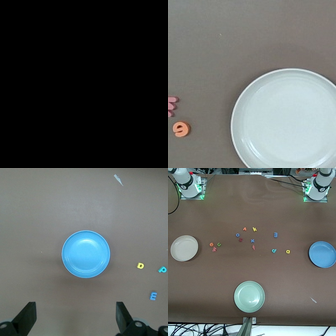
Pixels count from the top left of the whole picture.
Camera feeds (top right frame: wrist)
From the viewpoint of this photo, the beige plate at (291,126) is 54 cm away.
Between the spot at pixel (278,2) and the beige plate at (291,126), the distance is 20 cm.
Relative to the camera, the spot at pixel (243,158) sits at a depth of 55 cm.
